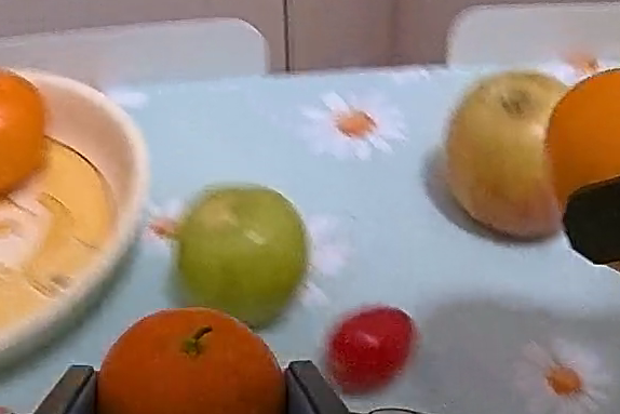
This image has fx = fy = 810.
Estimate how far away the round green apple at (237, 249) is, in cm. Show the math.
Physical size ≈ 5.2 cm
Endpoints: (176, 225), (306, 276)
Size in the image = √((306 - 176)² + (276 - 225)²) = 140 px
Distance from the camera = focal length × physical size / size in the image = 810 × 5.2 / 140 = 30.1 cm
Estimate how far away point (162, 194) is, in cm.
38.4
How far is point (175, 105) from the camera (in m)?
0.434
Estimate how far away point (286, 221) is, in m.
0.300
